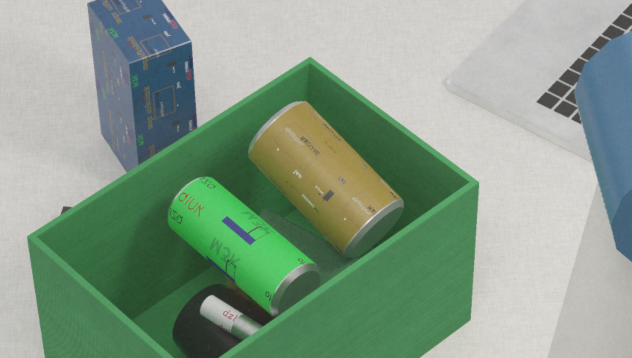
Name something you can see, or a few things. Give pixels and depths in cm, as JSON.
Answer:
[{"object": "battery", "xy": [228, 318], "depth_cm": 180.0}, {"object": "box", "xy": [141, 77], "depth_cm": 194.5}]

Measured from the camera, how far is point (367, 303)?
5.896ft

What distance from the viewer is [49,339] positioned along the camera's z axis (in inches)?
73.17

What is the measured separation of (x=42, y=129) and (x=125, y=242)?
0.270 meters

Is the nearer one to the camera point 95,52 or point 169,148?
point 169,148

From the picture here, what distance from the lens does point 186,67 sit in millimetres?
1964

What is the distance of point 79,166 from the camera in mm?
2069

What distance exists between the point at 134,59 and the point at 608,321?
0.647 m

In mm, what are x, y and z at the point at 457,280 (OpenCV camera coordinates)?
(117, 83, 1883)

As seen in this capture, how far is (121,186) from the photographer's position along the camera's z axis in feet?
5.978

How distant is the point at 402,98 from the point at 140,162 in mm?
268

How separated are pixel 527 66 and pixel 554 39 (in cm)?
4.6

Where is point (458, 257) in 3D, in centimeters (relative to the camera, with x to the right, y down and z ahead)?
(11.7, 6.4, 186.2)

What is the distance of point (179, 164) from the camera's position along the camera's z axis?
1.863 m

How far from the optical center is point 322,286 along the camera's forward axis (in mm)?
1742

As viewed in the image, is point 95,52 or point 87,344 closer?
point 87,344

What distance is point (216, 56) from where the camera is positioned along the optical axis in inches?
85.37
